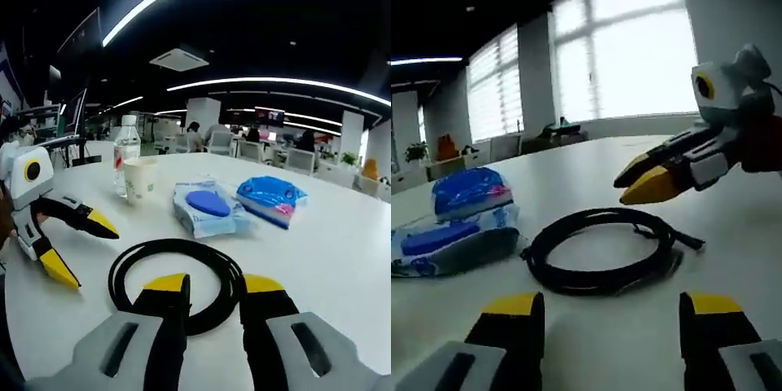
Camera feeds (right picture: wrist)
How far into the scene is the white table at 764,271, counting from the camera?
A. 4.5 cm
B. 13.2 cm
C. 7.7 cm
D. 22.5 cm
B.
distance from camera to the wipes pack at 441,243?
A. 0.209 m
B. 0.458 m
A.
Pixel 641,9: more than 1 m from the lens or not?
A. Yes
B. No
A.
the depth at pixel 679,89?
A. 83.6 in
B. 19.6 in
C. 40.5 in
A.
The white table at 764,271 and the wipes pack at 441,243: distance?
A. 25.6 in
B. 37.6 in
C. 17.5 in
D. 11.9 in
D.
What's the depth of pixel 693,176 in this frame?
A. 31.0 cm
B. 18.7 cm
B.
